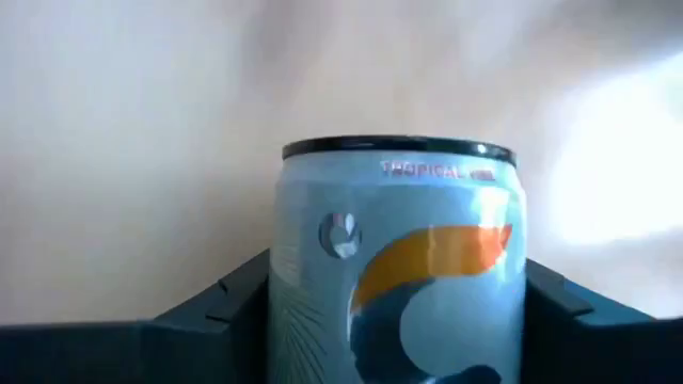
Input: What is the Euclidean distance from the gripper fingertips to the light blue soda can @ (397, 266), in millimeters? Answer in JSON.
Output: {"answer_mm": 48}
